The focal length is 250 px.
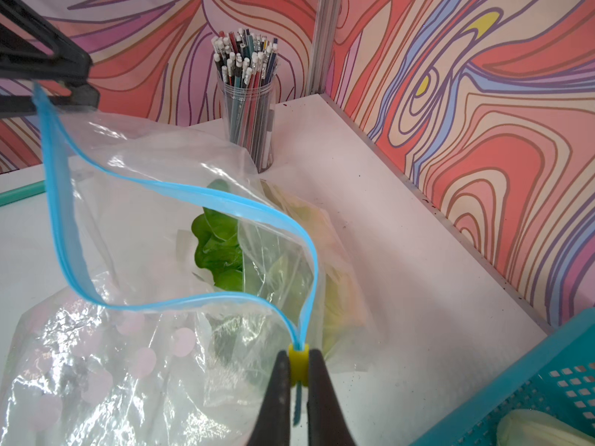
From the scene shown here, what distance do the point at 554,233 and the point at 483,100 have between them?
0.20 m

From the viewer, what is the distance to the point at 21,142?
428 mm

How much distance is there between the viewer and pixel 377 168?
0.50 m

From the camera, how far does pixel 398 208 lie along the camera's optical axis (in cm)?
45.2

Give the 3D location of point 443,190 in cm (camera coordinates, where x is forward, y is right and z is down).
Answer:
(46.7, 27.1, -5.7)

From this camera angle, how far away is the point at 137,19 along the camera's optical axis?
401mm

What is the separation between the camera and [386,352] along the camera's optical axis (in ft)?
1.05

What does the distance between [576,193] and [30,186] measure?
764 mm

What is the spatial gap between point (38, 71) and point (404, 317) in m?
0.41

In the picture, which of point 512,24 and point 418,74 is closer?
point 512,24

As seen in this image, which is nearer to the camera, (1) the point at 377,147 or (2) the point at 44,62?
(2) the point at 44,62

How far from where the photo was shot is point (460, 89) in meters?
0.39

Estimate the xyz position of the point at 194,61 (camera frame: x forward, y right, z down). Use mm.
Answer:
(486, -201, -295)

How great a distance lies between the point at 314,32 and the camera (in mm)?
565

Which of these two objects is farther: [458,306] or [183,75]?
[183,75]

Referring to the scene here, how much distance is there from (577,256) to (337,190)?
34.0cm

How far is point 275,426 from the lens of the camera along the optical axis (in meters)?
0.06
